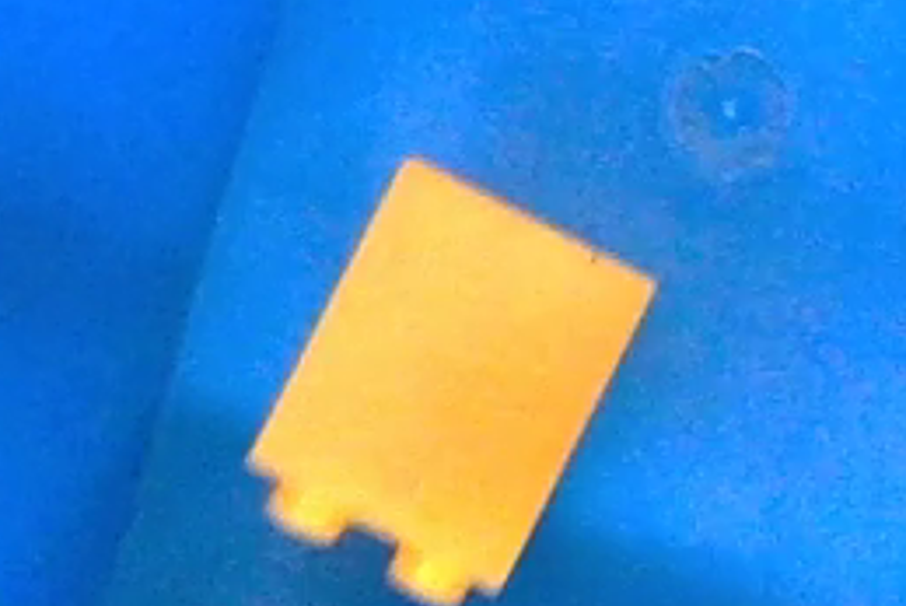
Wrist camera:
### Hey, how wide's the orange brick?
31 mm.

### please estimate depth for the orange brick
149 mm.

